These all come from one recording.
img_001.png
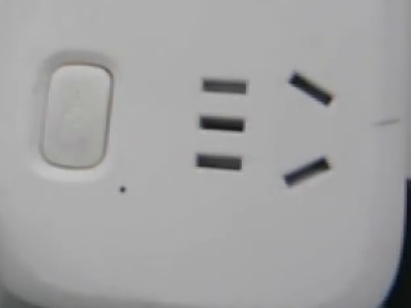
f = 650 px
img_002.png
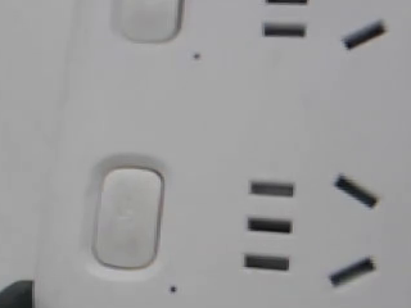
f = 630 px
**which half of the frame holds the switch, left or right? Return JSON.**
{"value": "left"}

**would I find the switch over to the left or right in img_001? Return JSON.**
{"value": "left"}

